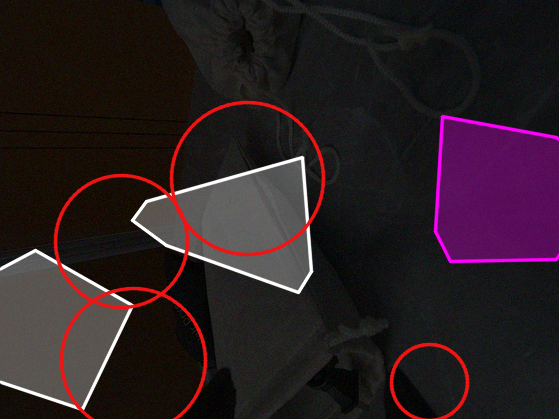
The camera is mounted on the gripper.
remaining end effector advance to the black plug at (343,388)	2.7 inches
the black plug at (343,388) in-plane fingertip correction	right by 1.0 inches, down by 4.0 inches
